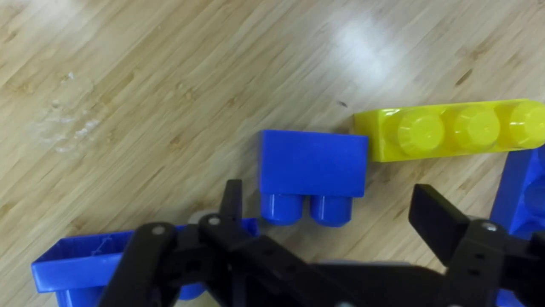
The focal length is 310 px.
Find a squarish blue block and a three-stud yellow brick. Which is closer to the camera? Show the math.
Squarish blue block: at (517, 213), depth ≈ 21.8 cm
Three-stud yellow brick: at (457, 129), depth ≈ 16.8 cm
Comparison: 16.8 < 21.8
Answer: three-stud yellow brick
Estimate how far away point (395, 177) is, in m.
0.225
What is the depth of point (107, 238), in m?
0.193
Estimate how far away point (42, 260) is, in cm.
16.9
